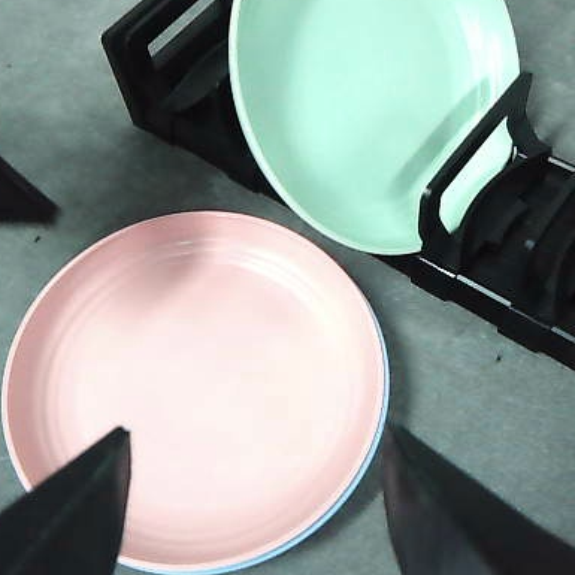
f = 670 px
Work out how far the gripper fingertips are from the green plate at pixel column 368, row 72. 315 millimetres.
How much more must the gripper move forward for its fingers to be level with the pink plate at pixel column 197, row 386? 231 millimetres.
Relative to my fingertips, how far to the side is the pink plate at pixel column 197, row 386? Left by 31 millimetres.
